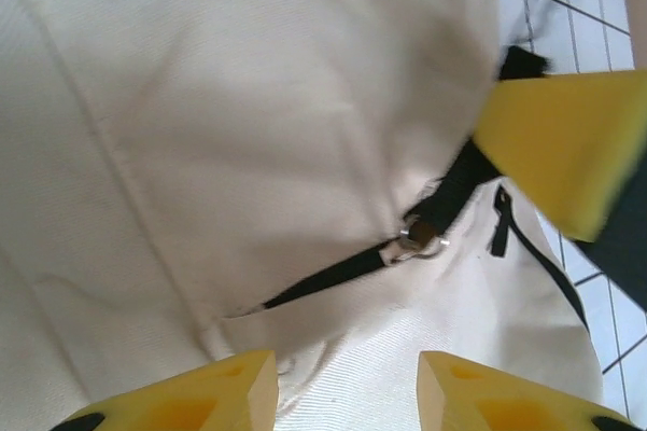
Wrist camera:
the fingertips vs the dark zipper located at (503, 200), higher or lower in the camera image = lower
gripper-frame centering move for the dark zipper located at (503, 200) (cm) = right: 11 and down: 5
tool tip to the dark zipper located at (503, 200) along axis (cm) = 21
